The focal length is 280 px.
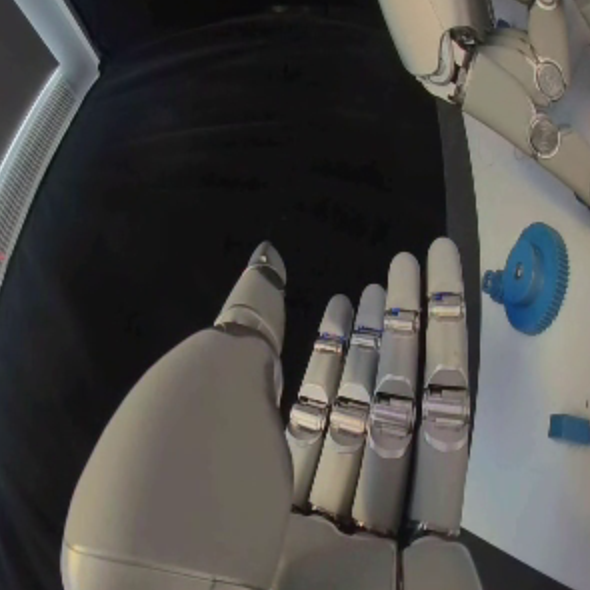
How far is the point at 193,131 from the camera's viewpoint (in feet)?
2.456

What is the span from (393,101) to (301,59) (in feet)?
1.055

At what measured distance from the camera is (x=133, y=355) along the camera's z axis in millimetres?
537

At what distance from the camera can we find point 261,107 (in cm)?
72.3

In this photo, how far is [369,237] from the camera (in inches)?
21.34

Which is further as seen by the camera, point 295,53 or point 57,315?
point 295,53

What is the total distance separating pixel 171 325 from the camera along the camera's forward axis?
1.793 ft

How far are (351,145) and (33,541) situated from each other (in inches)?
47.93

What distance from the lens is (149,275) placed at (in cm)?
59.9

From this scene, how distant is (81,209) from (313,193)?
0.792 m

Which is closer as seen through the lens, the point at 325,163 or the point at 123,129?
the point at 325,163

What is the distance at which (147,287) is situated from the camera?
589 millimetres

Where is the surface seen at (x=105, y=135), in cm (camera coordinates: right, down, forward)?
(-74.0, -56.4, 88.5)

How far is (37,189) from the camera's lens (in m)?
0.926

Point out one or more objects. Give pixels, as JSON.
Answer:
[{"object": "gear", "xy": [529, 279]}]

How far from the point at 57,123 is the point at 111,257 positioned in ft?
3.404

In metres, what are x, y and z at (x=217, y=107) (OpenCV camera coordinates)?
(-0.222, -0.476, 0.764)

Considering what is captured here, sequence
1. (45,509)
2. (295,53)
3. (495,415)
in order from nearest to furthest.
(495,415) < (45,509) < (295,53)
